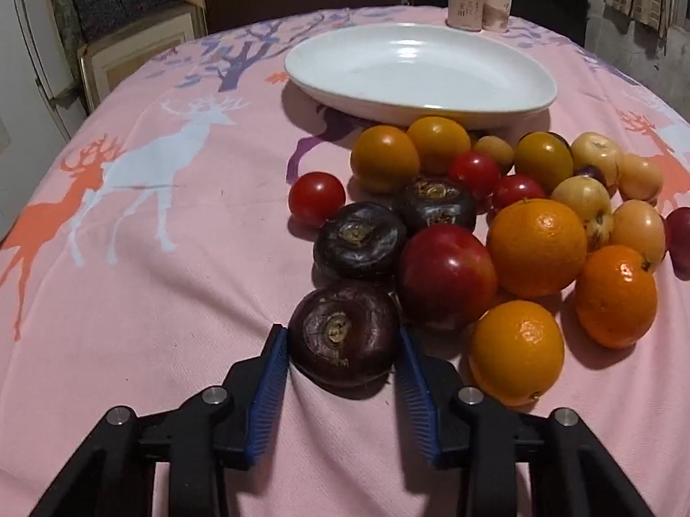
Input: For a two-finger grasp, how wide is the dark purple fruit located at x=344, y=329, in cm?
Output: My estimate is 4.0 cm.
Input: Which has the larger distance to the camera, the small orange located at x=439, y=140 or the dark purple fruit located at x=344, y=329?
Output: That's the small orange.
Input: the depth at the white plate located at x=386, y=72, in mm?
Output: Maybe 294 mm.
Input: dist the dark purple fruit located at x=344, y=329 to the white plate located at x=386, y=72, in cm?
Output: Roughly 27.9 cm.
